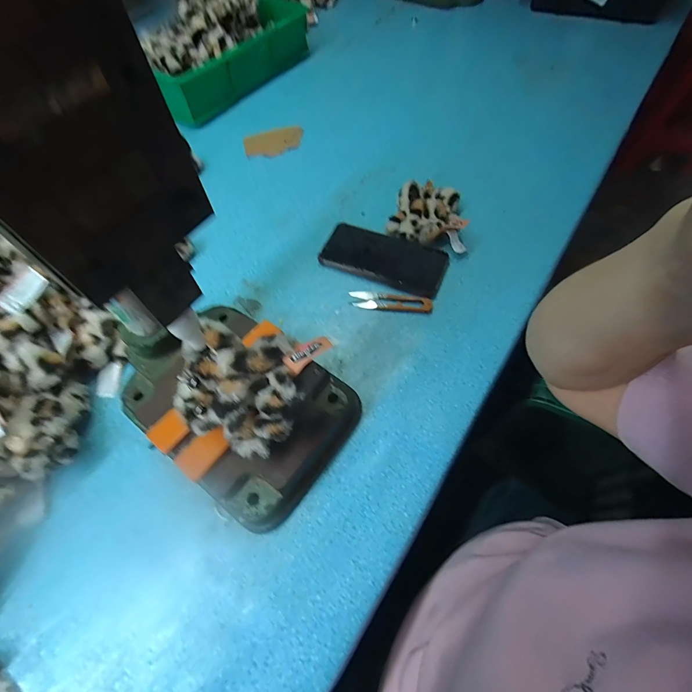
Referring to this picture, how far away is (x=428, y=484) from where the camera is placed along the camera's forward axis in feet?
1.130

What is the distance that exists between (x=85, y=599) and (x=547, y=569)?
38.4 centimetres

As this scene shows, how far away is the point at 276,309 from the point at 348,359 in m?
0.120

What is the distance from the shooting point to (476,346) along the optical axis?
41.8 cm

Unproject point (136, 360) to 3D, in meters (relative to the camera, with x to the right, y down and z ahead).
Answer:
(-0.227, 0.016, 0.378)

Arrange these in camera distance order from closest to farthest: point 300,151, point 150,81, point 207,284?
point 150,81, point 207,284, point 300,151

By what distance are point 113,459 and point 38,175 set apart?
33.0cm

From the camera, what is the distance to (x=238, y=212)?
1.789ft

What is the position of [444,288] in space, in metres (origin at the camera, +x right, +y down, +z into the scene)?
(0.129, -0.076, 0.457)

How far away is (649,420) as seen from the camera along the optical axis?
0.224 metres

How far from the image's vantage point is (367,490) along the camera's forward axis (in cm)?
34.3

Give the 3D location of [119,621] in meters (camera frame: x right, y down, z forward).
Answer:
(-0.191, 0.233, 0.295)

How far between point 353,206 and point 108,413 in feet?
1.403

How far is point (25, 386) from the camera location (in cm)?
35.3

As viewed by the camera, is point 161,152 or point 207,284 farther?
point 207,284

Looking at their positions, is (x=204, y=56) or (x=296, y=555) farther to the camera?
(x=204, y=56)

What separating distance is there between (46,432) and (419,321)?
1.330ft

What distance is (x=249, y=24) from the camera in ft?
2.286

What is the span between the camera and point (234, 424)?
278 mm

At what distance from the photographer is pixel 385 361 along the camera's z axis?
41.0 cm

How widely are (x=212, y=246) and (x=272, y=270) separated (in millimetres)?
104

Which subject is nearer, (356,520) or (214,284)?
(356,520)

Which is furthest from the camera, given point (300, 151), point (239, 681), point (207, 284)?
point (300, 151)
